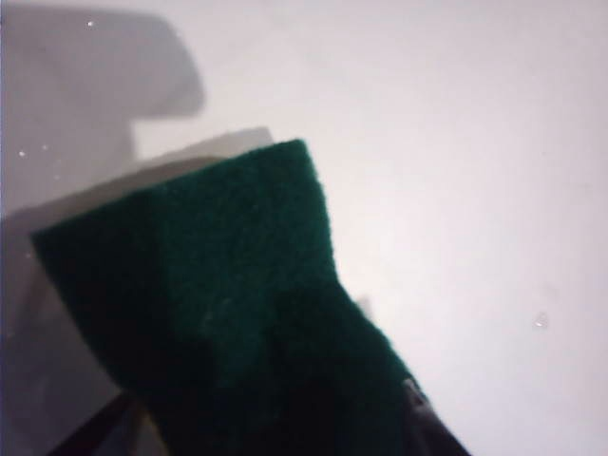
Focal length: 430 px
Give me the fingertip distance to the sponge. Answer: Approximately 1.3 in
